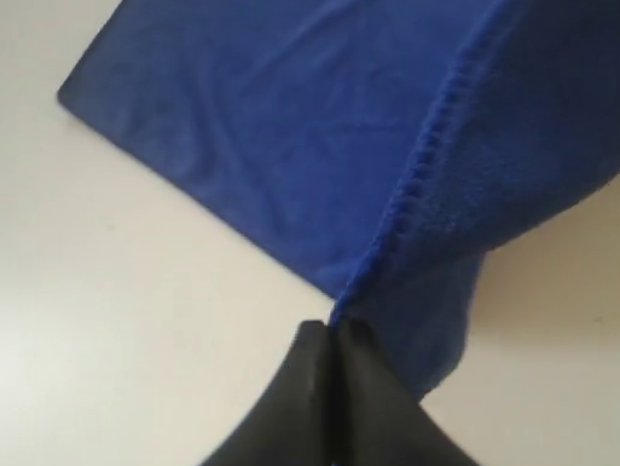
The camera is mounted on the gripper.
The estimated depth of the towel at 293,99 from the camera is forty-six centimetres.
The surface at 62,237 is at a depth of fifty centimetres.
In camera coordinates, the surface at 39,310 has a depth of forty-nine centimetres.
